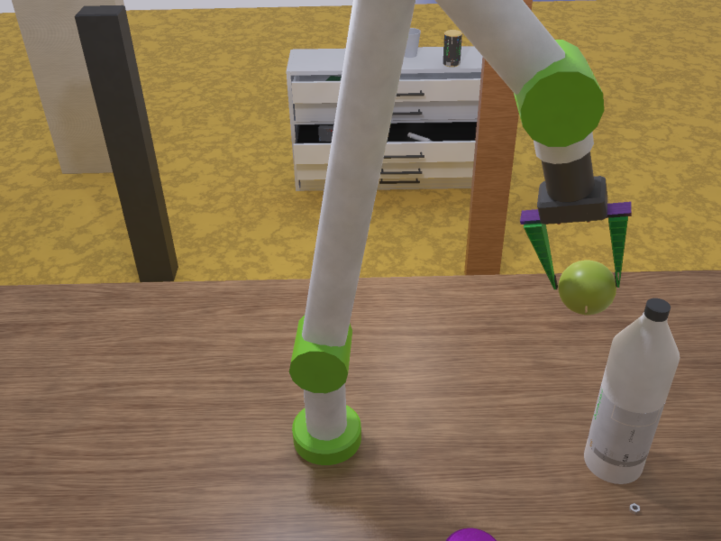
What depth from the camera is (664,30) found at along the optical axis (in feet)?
15.004

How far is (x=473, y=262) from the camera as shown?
251.3 centimetres

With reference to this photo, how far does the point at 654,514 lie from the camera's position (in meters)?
1.058

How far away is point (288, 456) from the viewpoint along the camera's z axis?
115.3cm

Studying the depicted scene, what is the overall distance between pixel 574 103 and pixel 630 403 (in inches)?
18.37

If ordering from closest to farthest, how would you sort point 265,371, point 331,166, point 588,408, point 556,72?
point 556,72
point 331,166
point 588,408
point 265,371

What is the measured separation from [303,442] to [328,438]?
0.129ft

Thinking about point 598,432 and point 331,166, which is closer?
point 331,166

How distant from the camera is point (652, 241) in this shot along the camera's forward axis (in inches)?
107.32

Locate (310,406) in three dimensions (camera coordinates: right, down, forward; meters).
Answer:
(-0.075, 0.203, 1.097)

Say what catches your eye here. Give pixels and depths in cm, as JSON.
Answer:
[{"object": "bottle", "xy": [632, 396], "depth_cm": 99.5}]

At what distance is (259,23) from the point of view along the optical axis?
15.749 feet

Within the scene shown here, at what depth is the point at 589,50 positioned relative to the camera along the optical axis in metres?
4.319

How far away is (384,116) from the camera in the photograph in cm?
81.4

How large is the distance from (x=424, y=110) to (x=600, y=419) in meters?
1.965

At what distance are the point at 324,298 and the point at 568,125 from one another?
38.4 centimetres

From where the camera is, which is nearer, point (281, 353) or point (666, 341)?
point (666, 341)

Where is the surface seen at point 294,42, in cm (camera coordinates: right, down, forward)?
(-40.7, -139.8, 450.2)
